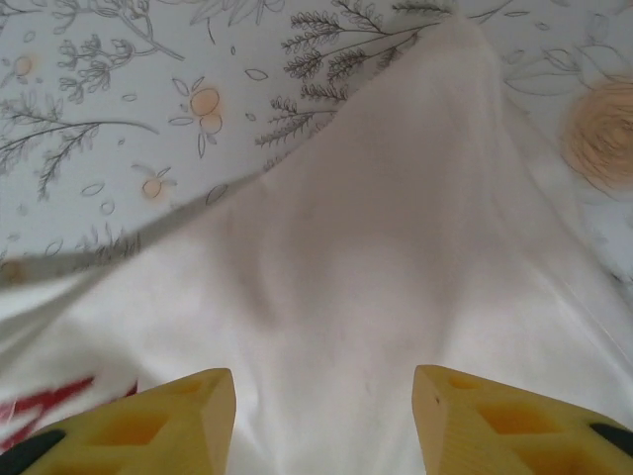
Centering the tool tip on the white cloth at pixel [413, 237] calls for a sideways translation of 34 mm to the right.
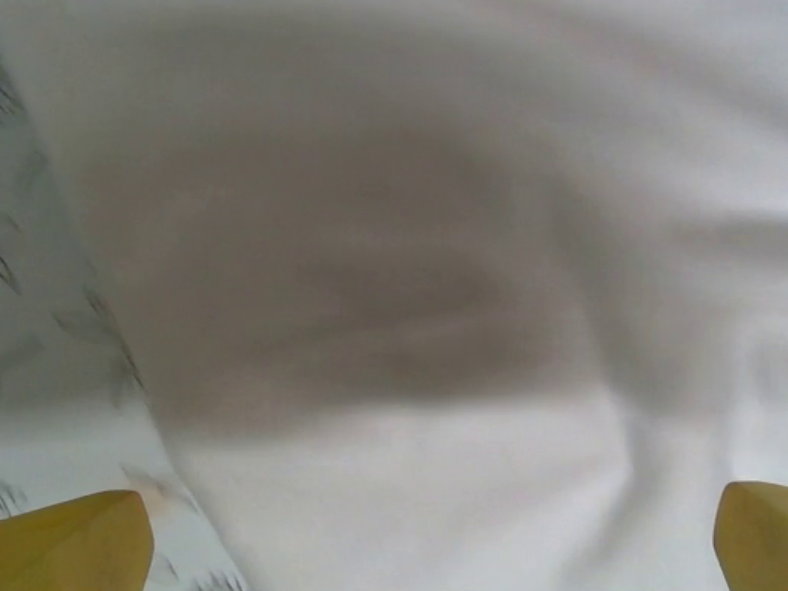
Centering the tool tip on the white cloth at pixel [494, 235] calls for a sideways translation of 14 mm to the right.
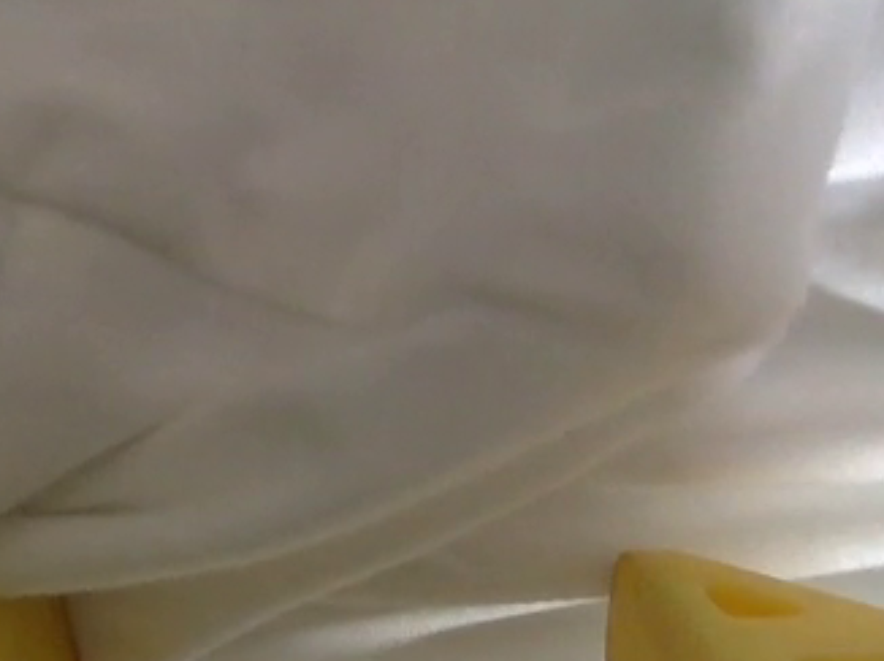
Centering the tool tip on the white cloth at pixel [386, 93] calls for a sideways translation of 5 mm to the right.
